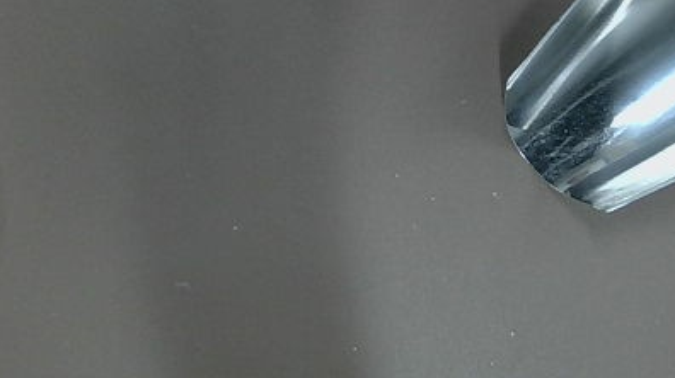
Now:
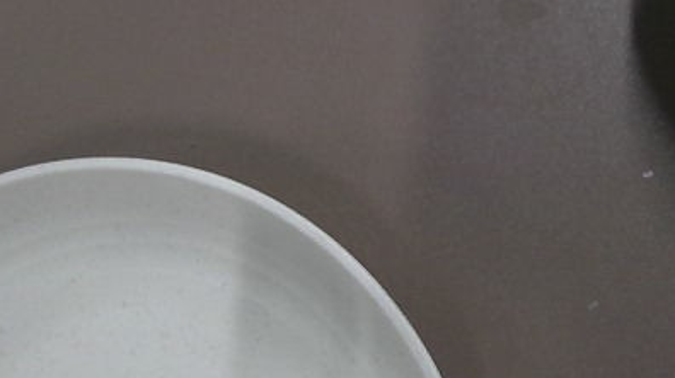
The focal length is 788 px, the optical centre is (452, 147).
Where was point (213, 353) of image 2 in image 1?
out of view
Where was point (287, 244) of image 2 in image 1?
out of view
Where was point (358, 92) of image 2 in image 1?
out of view
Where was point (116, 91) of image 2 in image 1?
out of view
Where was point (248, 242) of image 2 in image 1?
out of view
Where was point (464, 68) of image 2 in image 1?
out of view
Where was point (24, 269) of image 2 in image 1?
out of view
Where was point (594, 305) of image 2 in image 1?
out of view
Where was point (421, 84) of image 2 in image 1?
out of view
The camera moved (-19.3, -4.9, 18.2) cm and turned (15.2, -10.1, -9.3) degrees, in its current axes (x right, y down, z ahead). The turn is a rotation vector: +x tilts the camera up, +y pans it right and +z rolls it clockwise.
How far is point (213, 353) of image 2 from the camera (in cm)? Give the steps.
Same point in image 1: out of view, so can't triangulate
Estimated depth ≈ 21.0 cm
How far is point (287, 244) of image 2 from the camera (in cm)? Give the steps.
Same point in image 1: out of view, so can't triangulate
Estimated depth ≈ 19.9 cm
